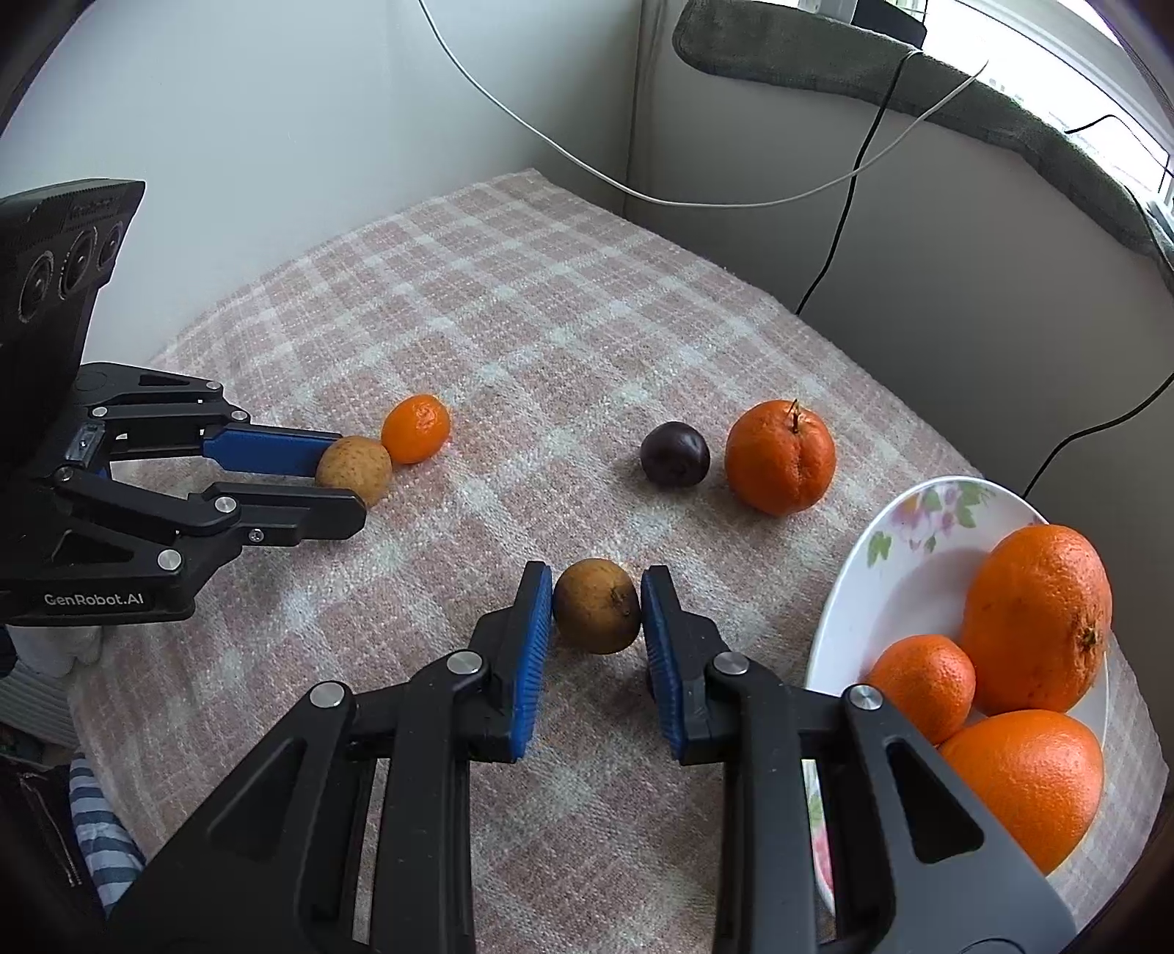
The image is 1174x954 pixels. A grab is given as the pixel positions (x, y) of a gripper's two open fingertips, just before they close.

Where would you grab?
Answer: [[653, 525], [682, 412]]

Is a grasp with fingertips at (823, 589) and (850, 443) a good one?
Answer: No

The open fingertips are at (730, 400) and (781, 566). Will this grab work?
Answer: Yes

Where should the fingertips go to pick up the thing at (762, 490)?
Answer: [[702, 428], [835, 521]]

